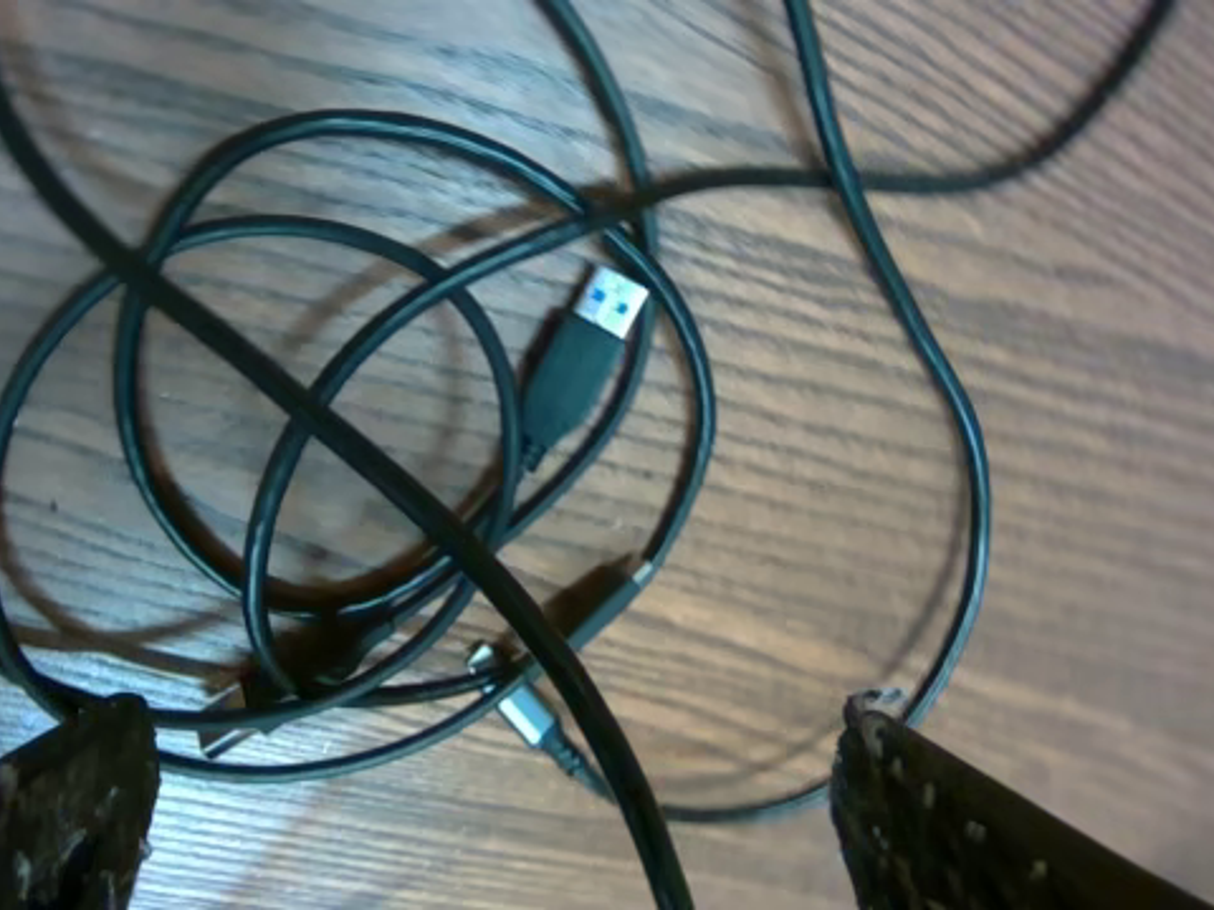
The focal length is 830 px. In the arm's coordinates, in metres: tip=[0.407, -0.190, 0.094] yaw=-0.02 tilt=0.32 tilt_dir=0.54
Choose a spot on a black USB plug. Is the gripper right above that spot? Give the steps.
Black USB plug: at (580, 357)
Going straight down, the gripper lands at: (389, 491)
Gap right in the picture ≈ 0.042 m
Gap up in the picture ≈ 0.029 m
Picture right, in the arm's axes = (cos(yaw), sin(yaw)) = (cos(-0.02), sin(-0.02)) = (1.000, -0.020)
Picture up, in the arm's axes = (-sin(yaw), cos(yaw)) = (0.020, 1.000)
Move = gap right × picture right + gap up × picture up = 0.042 × (1.000, -0.020) + 0.029 × (0.020, 1.000) = (0.043, 0.028) m
New position = tip + move = (0.407, -0.190) + (0.043, 0.028) = (0.450, -0.162) m
Length of the move = √(0.043² + 0.028²) = 0.051 m
Lined up (within 0.02 m)? 0.051 ≥ 0.02, so no
